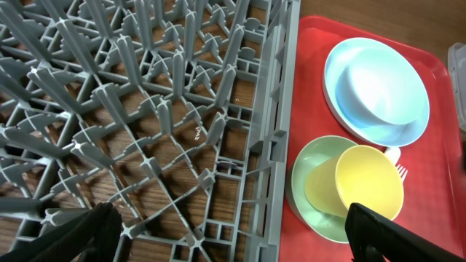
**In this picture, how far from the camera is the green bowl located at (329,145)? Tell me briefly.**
Approximately 29.8 cm.

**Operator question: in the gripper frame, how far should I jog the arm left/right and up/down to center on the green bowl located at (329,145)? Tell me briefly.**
Go 12.1 cm right and 7.5 cm down.

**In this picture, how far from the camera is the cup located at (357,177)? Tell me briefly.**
Approximately 27.2 cm.

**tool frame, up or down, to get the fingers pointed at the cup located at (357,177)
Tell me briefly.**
It's down.

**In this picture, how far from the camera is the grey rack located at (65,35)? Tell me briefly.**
Approximately 21.8 cm.

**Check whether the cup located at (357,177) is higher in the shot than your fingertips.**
Yes.

